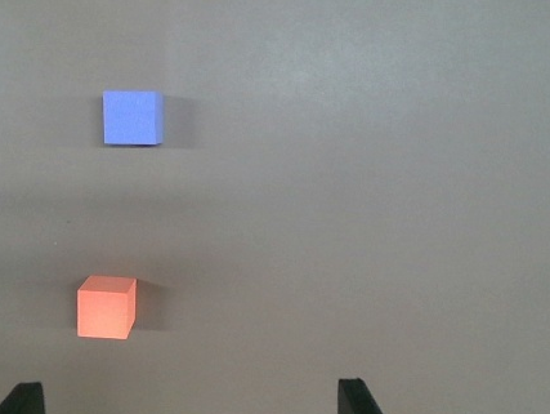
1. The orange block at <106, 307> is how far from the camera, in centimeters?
About 59.4 cm from the camera.
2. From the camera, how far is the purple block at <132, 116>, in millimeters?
That's 556 mm.
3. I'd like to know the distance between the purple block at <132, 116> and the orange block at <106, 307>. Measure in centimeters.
Just about 23.4 cm.
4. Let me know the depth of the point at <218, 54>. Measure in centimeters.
Its depth is about 61.1 cm.
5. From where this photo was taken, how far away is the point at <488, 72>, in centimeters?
Estimated at 63.9 cm.
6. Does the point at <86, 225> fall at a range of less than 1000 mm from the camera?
Yes
